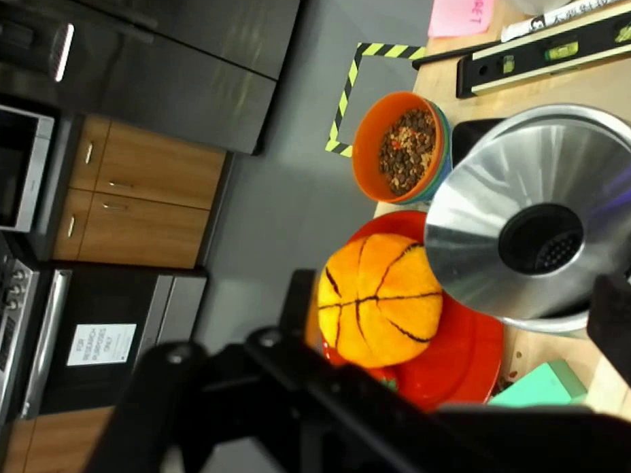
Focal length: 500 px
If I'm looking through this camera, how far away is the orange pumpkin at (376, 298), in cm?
49 centimeters
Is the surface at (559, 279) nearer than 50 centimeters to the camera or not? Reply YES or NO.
YES
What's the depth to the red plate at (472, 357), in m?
0.49 meters
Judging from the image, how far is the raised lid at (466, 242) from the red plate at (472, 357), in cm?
29 centimeters
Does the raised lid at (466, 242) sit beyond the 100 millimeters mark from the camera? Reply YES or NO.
YES
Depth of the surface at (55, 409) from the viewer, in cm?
249 centimeters
